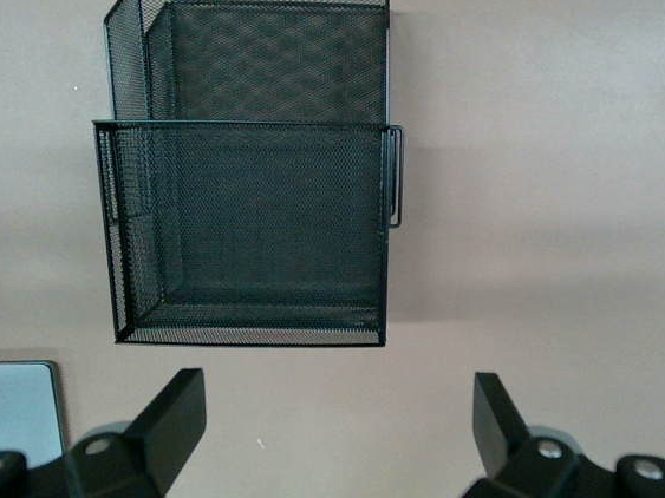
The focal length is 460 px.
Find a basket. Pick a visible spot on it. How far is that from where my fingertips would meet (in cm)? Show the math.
Where the fingertips would meet: at (343, 382), depth ≈ 16.4 cm
Basket: at (250, 149), depth ≈ 52.5 cm
Ahead = object depth − fingertip depth = 52.5 − 16.4 = 36.1 cm
Right of the fingertips ≈ -13.1 cm
Down from the fingertips ≈ -13.7 cm
Straight-line distance = √(ahead² + right² + down²) = √(36.1² + (-13.1)² + (-13.7)²) = 40.8 cm
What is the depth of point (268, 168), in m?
0.53
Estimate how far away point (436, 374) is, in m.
0.59
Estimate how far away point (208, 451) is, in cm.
60.2
